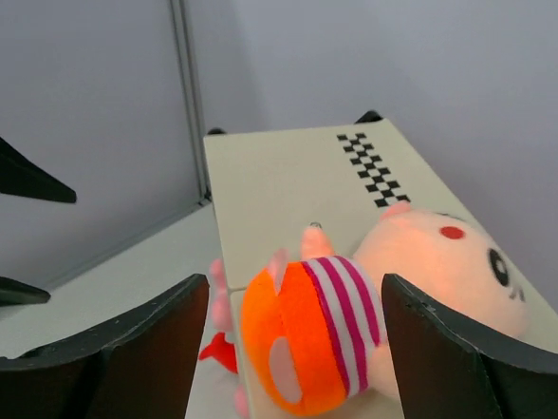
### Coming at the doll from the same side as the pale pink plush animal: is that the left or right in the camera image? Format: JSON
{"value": "right"}

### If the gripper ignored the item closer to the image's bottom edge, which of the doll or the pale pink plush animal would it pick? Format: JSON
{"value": "the pale pink plush animal"}

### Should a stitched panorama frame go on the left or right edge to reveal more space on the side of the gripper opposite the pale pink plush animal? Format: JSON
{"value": "left"}

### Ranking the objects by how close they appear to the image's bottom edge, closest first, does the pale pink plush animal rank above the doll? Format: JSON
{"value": "no"}

